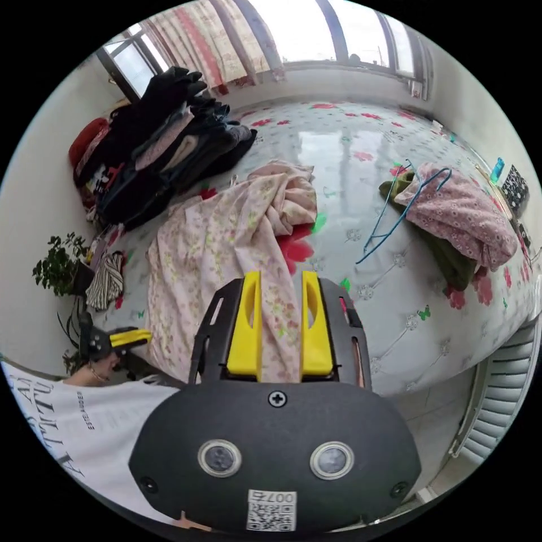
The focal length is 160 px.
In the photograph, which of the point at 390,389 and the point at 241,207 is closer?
the point at 390,389

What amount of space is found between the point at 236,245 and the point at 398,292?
1.231 ft

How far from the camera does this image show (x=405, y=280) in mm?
263

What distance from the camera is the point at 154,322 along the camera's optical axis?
1.219ft

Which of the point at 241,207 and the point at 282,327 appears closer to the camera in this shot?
the point at 282,327

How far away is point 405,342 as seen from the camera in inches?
8.73

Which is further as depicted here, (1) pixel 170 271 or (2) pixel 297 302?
(1) pixel 170 271

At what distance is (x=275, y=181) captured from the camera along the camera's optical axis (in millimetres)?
361

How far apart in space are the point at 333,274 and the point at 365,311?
9.5 centimetres

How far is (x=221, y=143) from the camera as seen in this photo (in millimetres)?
432

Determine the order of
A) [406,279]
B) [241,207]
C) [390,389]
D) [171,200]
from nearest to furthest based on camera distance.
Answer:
[390,389]
[406,279]
[241,207]
[171,200]

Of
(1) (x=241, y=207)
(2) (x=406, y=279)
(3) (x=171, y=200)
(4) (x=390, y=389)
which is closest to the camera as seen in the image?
(4) (x=390, y=389)

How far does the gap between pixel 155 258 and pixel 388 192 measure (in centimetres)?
72.1

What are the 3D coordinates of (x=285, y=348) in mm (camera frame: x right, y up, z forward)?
(28, -133, 274)

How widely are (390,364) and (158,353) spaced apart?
546 millimetres

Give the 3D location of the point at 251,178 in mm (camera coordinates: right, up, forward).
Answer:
(-62, 314, 452)

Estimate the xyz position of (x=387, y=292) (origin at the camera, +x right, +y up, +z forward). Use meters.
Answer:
(0.232, -0.032, 0.266)

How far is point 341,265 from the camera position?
0.309 m

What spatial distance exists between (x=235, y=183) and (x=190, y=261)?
1.070 feet

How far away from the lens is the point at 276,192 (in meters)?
0.365

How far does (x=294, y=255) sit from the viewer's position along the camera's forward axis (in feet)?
1.120

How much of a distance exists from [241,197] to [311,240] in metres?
0.220

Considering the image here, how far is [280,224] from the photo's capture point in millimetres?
346
